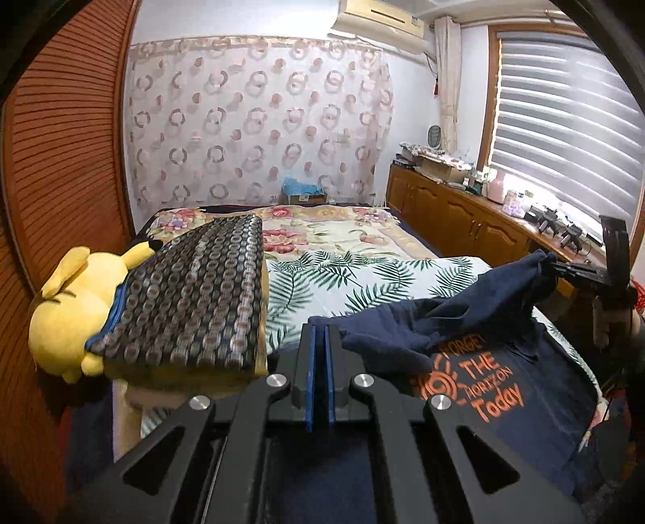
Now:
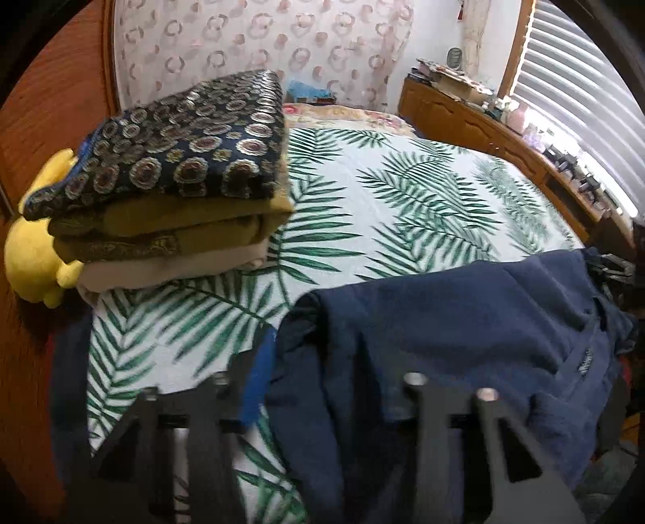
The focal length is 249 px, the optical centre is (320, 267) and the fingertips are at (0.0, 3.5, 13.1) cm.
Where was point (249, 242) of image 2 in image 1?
[242, 389]
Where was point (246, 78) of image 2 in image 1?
[234, 241]
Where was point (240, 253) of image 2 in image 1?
[237, 393]
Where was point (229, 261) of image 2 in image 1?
[230, 396]
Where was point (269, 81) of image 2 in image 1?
[252, 244]
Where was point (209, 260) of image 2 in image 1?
[218, 396]
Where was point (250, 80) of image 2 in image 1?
[237, 244]
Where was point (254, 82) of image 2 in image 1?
[240, 249]
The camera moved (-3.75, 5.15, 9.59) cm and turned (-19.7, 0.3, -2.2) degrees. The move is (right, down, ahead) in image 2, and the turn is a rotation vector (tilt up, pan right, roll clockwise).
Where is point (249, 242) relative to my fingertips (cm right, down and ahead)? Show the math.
In image 1: (242, 389)
Lens distortion: too large to triangulate
Estimated depth ≈ 14.1 cm
Right of the camera ≈ -4.2 cm
Down from the camera ≈ -1.5 cm
Offset = (right, down, depth) - fingertips = (-4.2, -1.5, 14.1) - (0.0, 3.5, 13.1) = (-4.2, -5.0, 1.0) cm
If I closed now, would that point be between the fingertips? no
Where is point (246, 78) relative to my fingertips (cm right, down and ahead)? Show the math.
In image 1: (234, 241)
Lens distortion: too large to triangulate
Estimated depth ≈ 20.2 cm
Right of the camera ≈ -8.0 cm
Down from the camera ≈ -20.5 cm
Offset = (right, down, depth) - fingertips = (-8.0, -20.5, 20.2) - (0.0, 3.5, 13.1) = (-8.0, -24.0, 7.1) cm
If I closed now, would that point be between the fingertips? no
